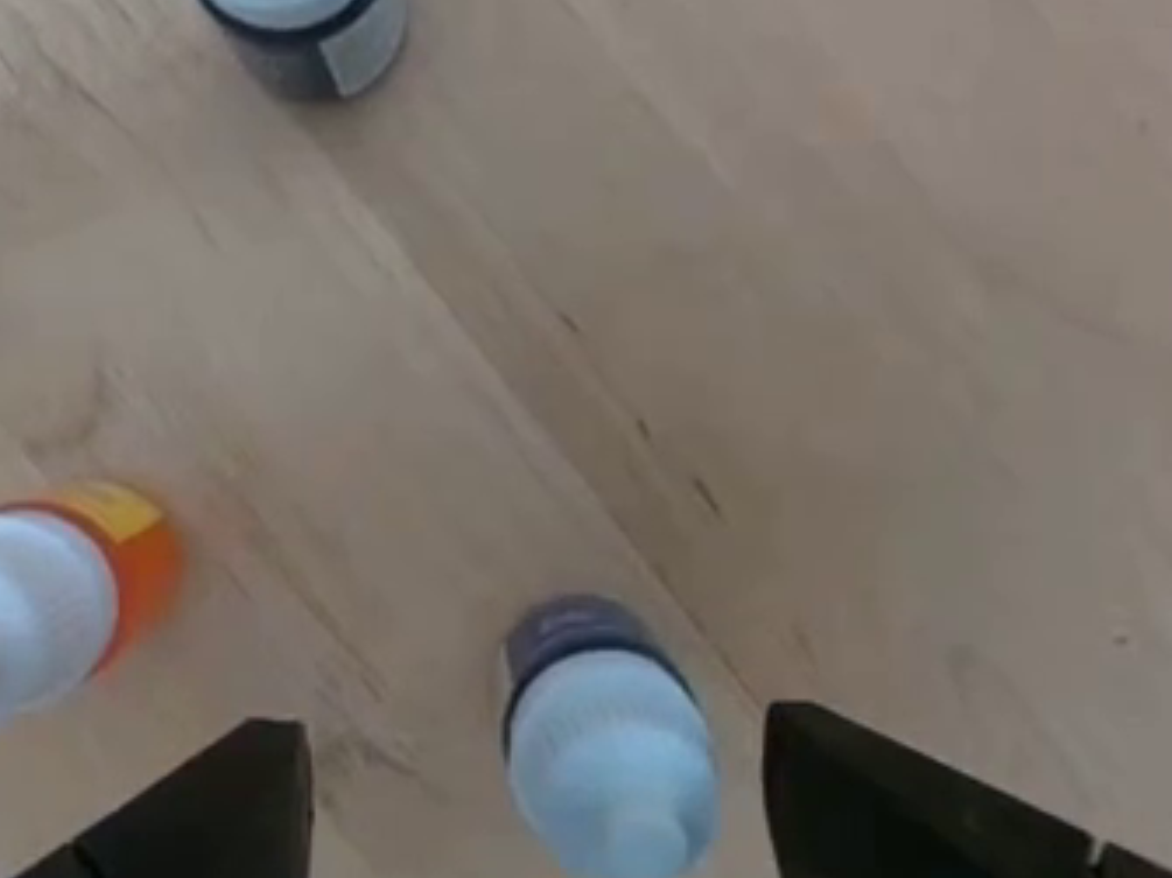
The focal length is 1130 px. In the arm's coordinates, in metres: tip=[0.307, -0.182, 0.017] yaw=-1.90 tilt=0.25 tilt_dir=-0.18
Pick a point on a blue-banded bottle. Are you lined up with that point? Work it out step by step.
Blue-banded bottle: at (610, 746)
Going straight down, the gripper lands at: (540, 744)
Gap right in the picture ≈ 0.004 m
Gap up in the picture ≈ 0.006 m
Picture right, in the arm's axes = (cos(yaw), sin(yaw)) = (cos(-1.90), sin(-1.90)) = (-0.323, -0.946)
Picture up, in the arm's axes = (-sin(yaw), cos(yaw)) = (0.946, -0.323)
Move = gap right × picture right + gap up × picture up = 0.004 × (-0.323, -0.946) + 0.006 × (0.946, -0.323) = (0.004, -0.006) m
Goal = tip + move = (0.307, -0.182) + (0.004, -0.006) = (0.311, -0.188) m
Distance to move = √(0.004² + (-0.006)²) = 0.007 m
Lined up (within 0.02 m)? 0.007 < 0.02, so yes
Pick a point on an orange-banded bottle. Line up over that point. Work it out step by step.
Orange-banded bottle: at (8, 603)
Going straight down, the gripper lands at: (540, 744)
Gap right in the picture ≈ -0.042 m
Gap up in the picture ≈ 0.017 m
Picture right, in the arm's axes = (cos(yaw), sin(yaw)) = (cos(-1.90), sin(-1.90)) = (-0.323, -0.946)
Picture up, in the arm's axes = (-sin(yaw), cos(yaw)) = (0.946, -0.323)
Move = gap right × picture right + gap up × picture up = -0.042 × (-0.323, -0.946) + 0.017 × (0.946, -0.323) = (0.030, 0.034) m
Goal = tip + move = (0.307, -0.182) + (0.030, 0.034) = (0.337, -0.148) m
Distance to move = √(0.030² + 0.034²) = 0.045 m
Lined up before the move (within 0.02 m)? 0.045 ≥ 0.02, so no
